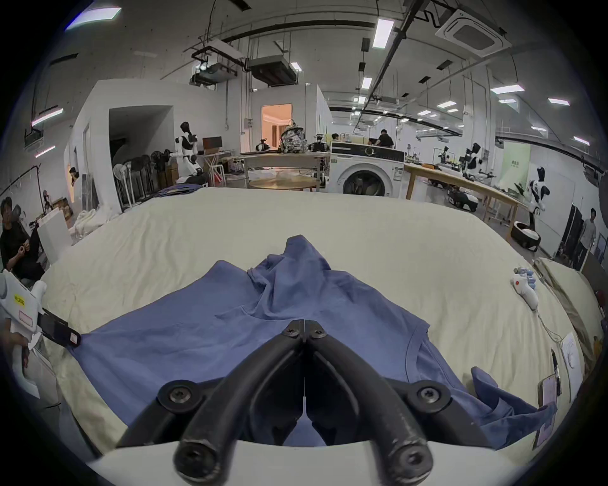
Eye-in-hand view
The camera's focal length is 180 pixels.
Q1. Is the spot at pixel [191, 330] further back in the scene than the spot at pixel [310, 233]?
A1. no

Q2. Guess how far the spot at pixel [182, 125] is from the lens.
A2. 2.61 metres

Q3. please estimate depth for the spot at pixel [265, 102]
A3. 5.03 metres

Q4. I need the depth offset of the spot at pixel [282, 118] relative to the spot at pixel [441, 273], please.
A4. 5.13 metres

Q5. How far is the spot at pixel [218, 149] from where the picture was taken?
A5. 4.71 metres

Q6. Distance of the spot at pixel [310, 233] relative to the spot at pixel [265, 102]?
A6. 6.86 metres

Q7. Tell me how far it is between the spot at pixel [191, 330] and the spot at pixel [182, 125].
A7. 4.20 metres

Q8. Any idea how far the spot at pixel [218, 149] is from the spot at pixel [441, 273]?
A8. 6.07 metres

